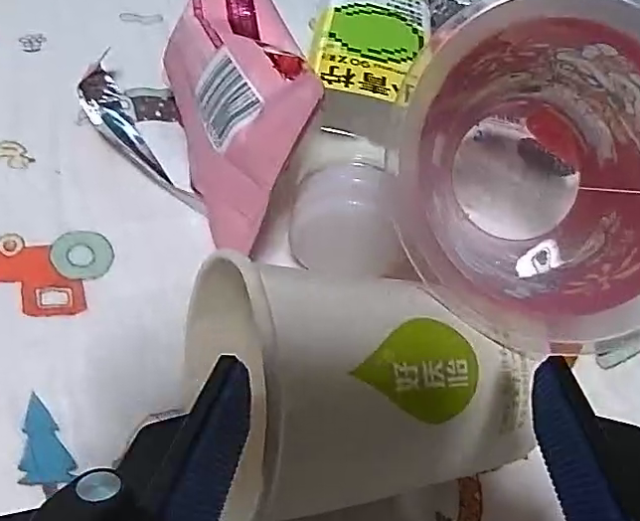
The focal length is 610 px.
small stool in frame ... False
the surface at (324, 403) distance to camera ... 0.11 m
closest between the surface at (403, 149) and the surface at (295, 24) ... The surface at (403, 149)
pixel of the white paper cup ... (358, 393)
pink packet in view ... True
